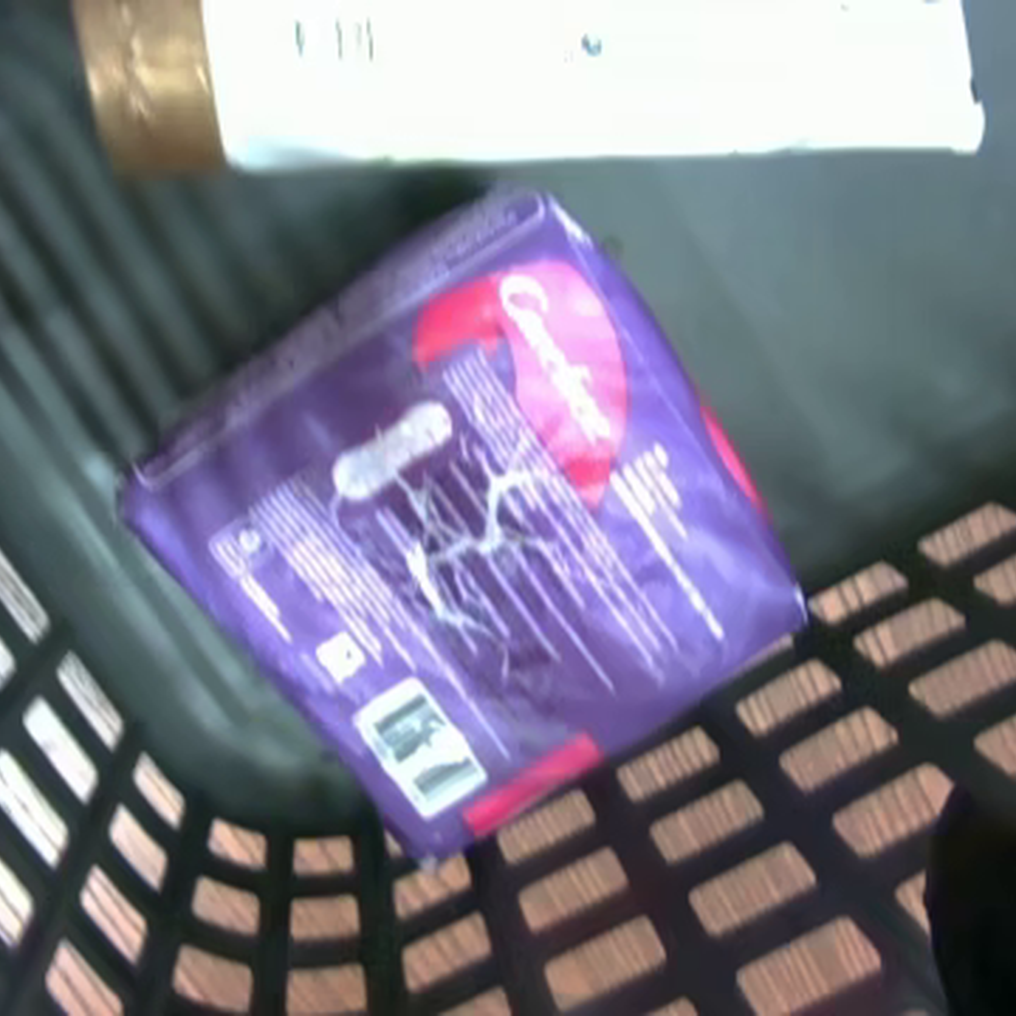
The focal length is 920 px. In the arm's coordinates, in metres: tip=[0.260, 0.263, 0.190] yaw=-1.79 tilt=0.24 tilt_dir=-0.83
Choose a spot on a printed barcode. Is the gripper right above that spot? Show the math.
Printed barcode: at (419, 746)
Where the gripper would land: (356, 529)
Offset right in the image ≈ 0.014 m
Offset up in the image ≈ -0.053 m
Image right, in the arm's axes = (cos(yaw), sin(yaw)) = (cos(-1.79), sin(-1.79)) = (-0.217, -0.976)
Image up, in the arm's axes = (-sin(yaw), cos(yaw)) = (0.976, -0.217)
Move = offset right * image right + offset up * image up = 0.014 * (-0.217, -0.976) + (-0.053) * (0.976, -0.217) = (-0.055, -0.002) m
Goal = tip + move = (0.260, 0.263) + (-0.055, -0.002) = (0.205, 0.261) m
Distance to move = sqrt((-0.055)^2 + (-0.002)^2) = 0.055 m
Lined up (within 0.02 m)? 0.055 >= 0.02, so no
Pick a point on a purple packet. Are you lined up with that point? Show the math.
Purple packet: at (444, 506)
Where the gripper would land: (356, 529)
Offset right in the image ≈ 0.020 m
Offset up in the image ≈ 0.005 m
Image right, in the arm's axes = (cos(yaw), sin(yaw)) = (cos(-1.79), sin(-1.79)) = (-0.217, -0.976)
Image up, in the arm's axes = (-sin(yaw), cos(yaw)) = (0.976, -0.217)
Move = offset right * image right + offset up * image up = 0.020 * (-0.217, -0.976) + 0.005 * (0.976, -0.217) = (0.001, -0.021) m
Goal = tip + move = (0.260, 0.263) + (0.001, -0.021) = (0.261, 0.242) m
Distance to move = sqrt(0.001^2 + (-0.021)^2) = 0.021 m
Lined up (within 0.02 m)? 0.021 >= 0.02, so no
